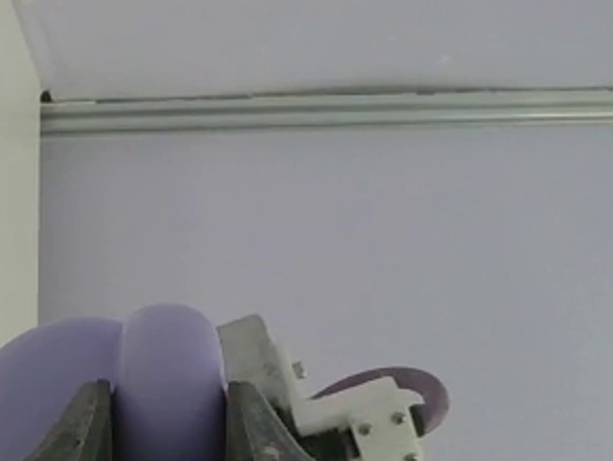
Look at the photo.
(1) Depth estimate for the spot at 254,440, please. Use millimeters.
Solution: Close to 111 millimeters.
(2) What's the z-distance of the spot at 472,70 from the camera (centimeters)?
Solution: Somewhere near 96.7 centimeters.
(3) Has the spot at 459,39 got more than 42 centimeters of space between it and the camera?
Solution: yes
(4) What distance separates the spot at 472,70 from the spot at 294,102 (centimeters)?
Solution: Best guess: 19.8 centimeters.
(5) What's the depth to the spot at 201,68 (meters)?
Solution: About 0.908 meters.
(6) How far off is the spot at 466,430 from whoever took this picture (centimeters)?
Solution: Approximately 90.8 centimeters.
